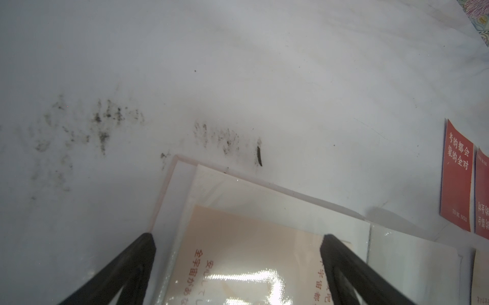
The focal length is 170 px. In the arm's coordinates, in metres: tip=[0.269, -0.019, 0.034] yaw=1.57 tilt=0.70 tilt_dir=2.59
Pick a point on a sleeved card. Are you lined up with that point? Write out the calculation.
Sleeved card: at (251, 251)
Spot straight below the gripper: (228, 231)
Gap right in the picture: about 0.017 m
Gap up in the picture: about -0.015 m
Picture right, in the arm's axes = (cos(yaw), sin(yaw)) = (cos(1.57), sin(1.57)) = (0.001, 1.000)
Picture up, in the arm's axes = (-sin(yaw), cos(yaw)) = (-1.000, 0.001)
Move = gap right * picture right + gap up * picture up = 0.017 * (0.001, 1.000) + (-0.015) * (-1.000, 0.001) = (0.015, 0.017) m
Target = tip + move = (0.269, -0.019) + (0.015, 0.017) = (0.284, -0.002) m
Distance to move = sqrt(0.015^2 + 0.017^2) = 0.023 m
Lined up (within 0.02 m)? 0.023 >= 0.02, so no
